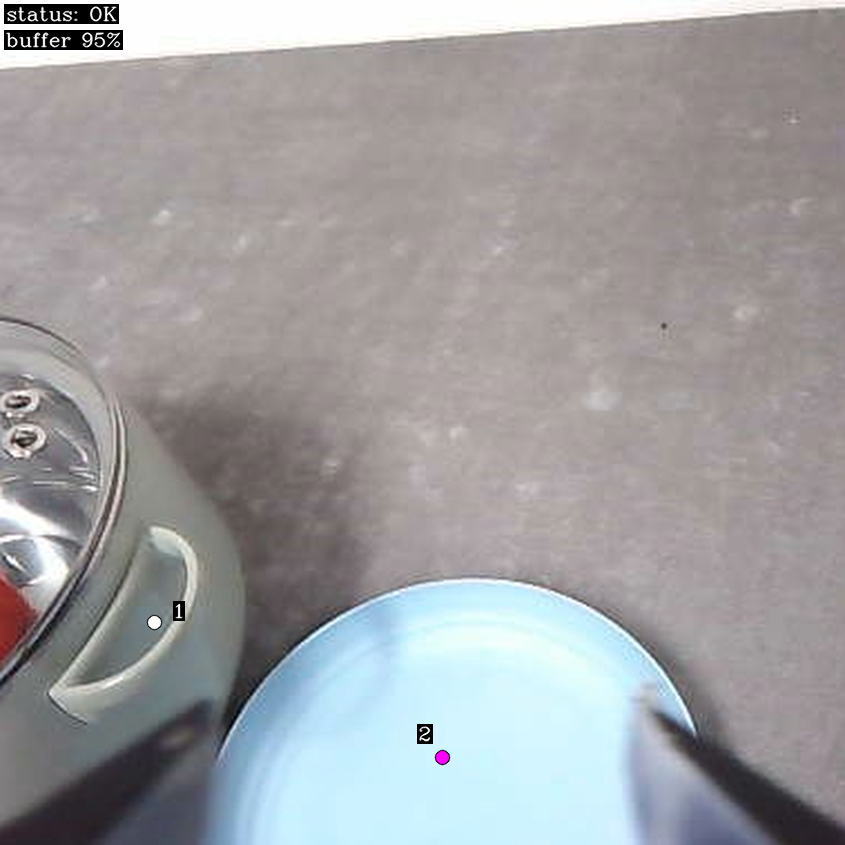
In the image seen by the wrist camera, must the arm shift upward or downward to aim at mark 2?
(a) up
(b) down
b

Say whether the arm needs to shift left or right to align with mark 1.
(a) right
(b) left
b

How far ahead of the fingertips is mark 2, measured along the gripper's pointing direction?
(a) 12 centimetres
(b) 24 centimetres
b

